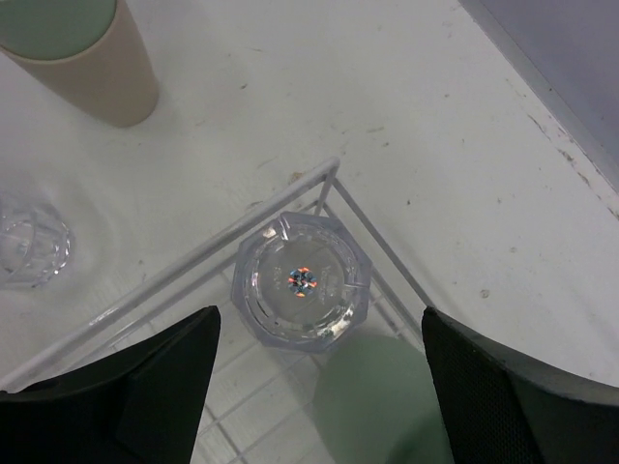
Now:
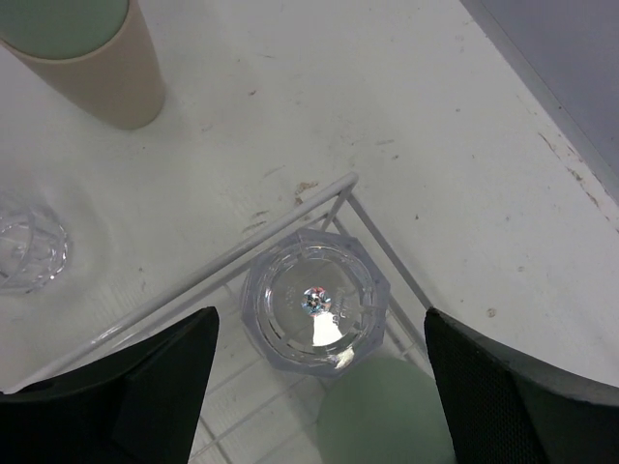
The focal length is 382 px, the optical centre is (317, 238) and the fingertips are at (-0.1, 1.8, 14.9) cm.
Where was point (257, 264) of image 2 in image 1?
[245, 247]
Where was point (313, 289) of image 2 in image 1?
[299, 270]
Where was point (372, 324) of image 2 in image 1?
[357, 301]
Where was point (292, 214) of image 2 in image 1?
[278, 197]
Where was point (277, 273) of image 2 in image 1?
[263, 255]
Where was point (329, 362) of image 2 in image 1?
[317, 338]
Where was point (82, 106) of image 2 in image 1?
[77, 105]
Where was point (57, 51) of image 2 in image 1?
[50, 52]
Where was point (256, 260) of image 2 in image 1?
[244, 243]
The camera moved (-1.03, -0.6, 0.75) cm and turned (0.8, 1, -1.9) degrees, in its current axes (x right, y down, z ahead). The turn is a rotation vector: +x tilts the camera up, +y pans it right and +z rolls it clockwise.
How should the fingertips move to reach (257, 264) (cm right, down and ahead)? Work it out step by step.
Same point in image 1: (245, 247)
Lens distortion: small
Without the rotation = (245, 247) rotated by (-0.8, -1, 1.9) degrees = (238, 250)
Disparity in x = 238 − 257 = -19 px
Pixels from centre = 238 − 317 = -79 px
Depth = (focal length × move right − pixels from centre × move ahead) / disparity = (382 × (-1.03) − (-79) × 0.75) / (-19) = (-393.46 − (-59.25)) / (-19) = -334.21 / (-19) = 17.6 cm
Right of the camera = (x − centre x) × depth / focal length = (257 − 317) × 17.6 / 382 = -2.8 cm
Down from the camera = (y − centre y) × depth / focal length = (264 − 238) × 17.6 / 382 = 1.2 cm
Offset = (right, down, depth) − fingertips = (-2.8, 1.2, 17.6) − (-0.1, 1.8, 14.9) = (-2.7, -0.6, 2.7) cm
Between the fingers? no
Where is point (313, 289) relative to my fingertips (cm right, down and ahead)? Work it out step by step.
Same point in image 1: (299, 270)
Lens distortion: small
Without the rotation = (299, 270) rotated by (-0.8, -1, 1.9) degrees = (291, 275)
Disparity in x = 291 − 313 = -22 px
Pixels from centre = 291 − 317 = -26 px
Depth = (focal length × move right − pixels from centre × move ahead) / disparity = (382 × (-1.03) − (-26) × 0.75) / (-22) = (-393.46 − (-19.5)) / (-22) = -373.96 / (-22) = 17.0 cm
Right of the camera = (x − centre x) × depth / focal length = (313 − 317) × 17.0 / 382 = -0.2 cm
Down from the camera = (y − centre y) × depth / focal length = (289 − 238) × 17.0 / 382 = 2.3 cm
Offset = (right, down, depth) − fingertips = (-0.2, 2.3, 17.0) − (-0.1, 1.8, 14.9) = (-0.1, 0.5, 2.1) cm
Between the fingers? no
